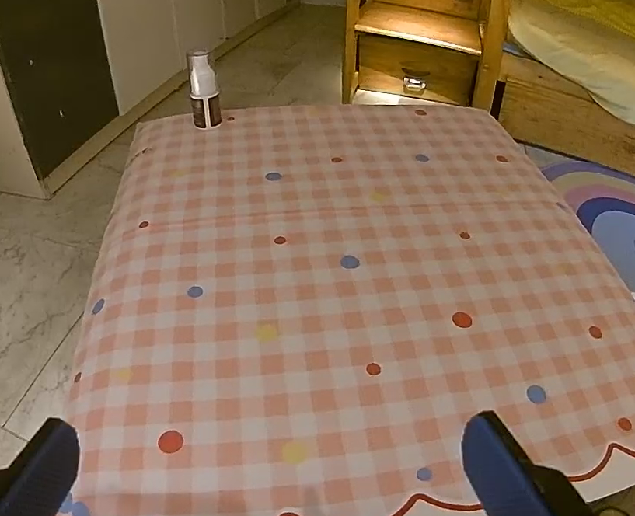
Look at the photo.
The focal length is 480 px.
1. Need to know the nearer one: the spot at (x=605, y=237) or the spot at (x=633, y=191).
the spot at (x=605, y=237)
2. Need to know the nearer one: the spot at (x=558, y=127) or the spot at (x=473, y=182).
the spot at (x=473, y=182)
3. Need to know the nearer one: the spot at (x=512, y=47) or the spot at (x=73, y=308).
the spot at (x=73, y=308)
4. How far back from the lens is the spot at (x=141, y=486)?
0.234m
